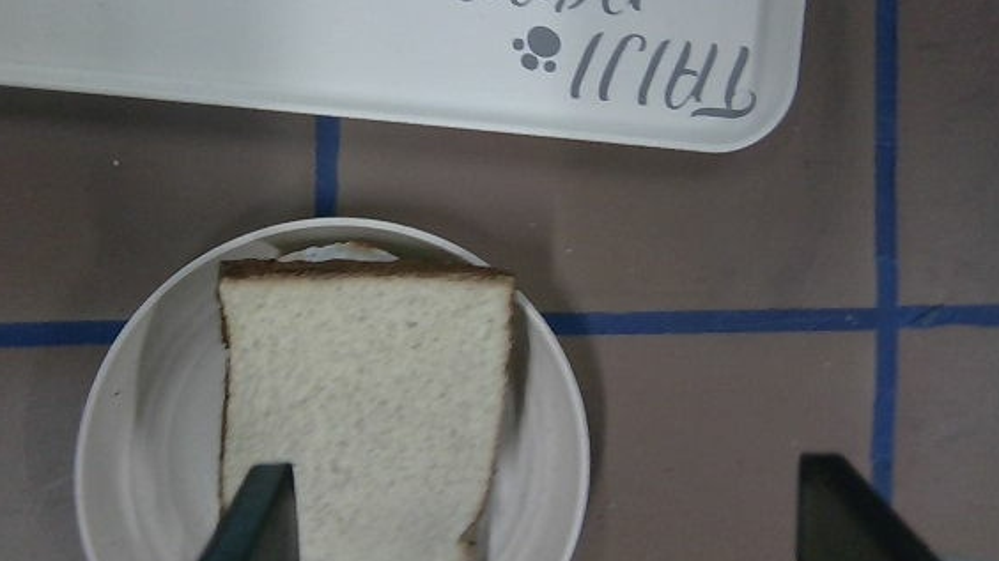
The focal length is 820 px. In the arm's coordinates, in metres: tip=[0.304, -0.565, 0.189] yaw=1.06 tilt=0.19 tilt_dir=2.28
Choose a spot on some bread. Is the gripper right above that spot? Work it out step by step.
Bread: pixel (367, 367)
Where the gripper would land: (489, 361)
Gap right in the picture ~ -0.044 m
Gap up in the picture ~ -0.001 m
Picture right, in the arm's axes = (cos(yaw), sin(yaw)) = (cos(1.06), sin(1.06)) = (0.489, 0.872)
Picture up, in the arm's axes = (-sin(yaw), cos(yaw)) = (-0.872, 0.489)
Move = gap right * picture right + gap up * picture up = -0.044 * (0.489, 0.872) + (-0.001) * (-0.872, 0.489) = (-0.021, -0.039) m
New position = tip + move = (0.304, -0.565) + (-0.021, -0.039) = (0.283, -0.604) m
Length of the move = sqrt((-0.021)**2 + (-0.039)**2) = 0.044 m
Lined up (within 0.02 m)? 0.044 >= 0.02, so no
